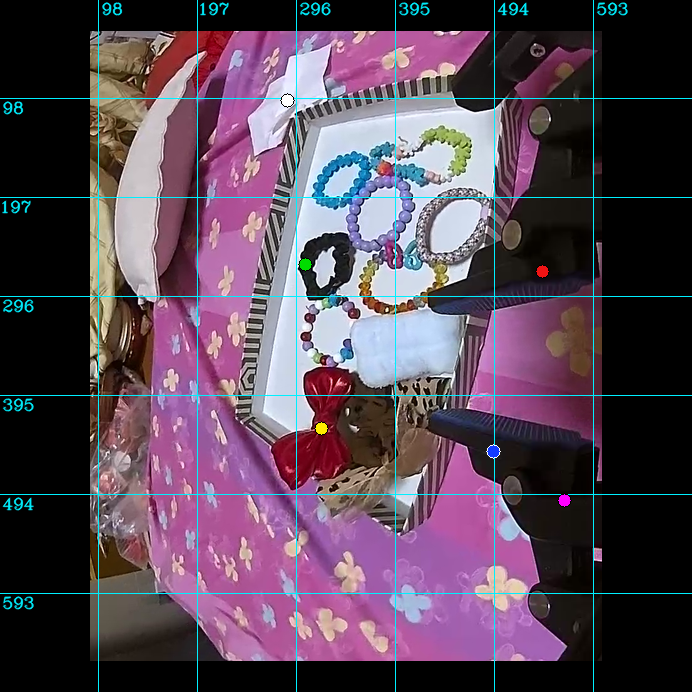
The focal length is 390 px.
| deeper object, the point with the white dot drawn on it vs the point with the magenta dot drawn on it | The point with the white dot drawn on it. |
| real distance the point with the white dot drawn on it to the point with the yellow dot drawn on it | 36.4 centimetres. |
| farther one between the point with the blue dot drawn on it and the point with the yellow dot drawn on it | The point with the yellow dot drawn on it. |
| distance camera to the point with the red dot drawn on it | 7.4 centimetres. |
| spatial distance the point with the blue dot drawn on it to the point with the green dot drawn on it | 30.1 centimetres. |
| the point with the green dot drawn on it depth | 36.0 centimetres. |
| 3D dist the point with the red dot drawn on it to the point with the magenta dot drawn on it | 4.7 centimetres. |
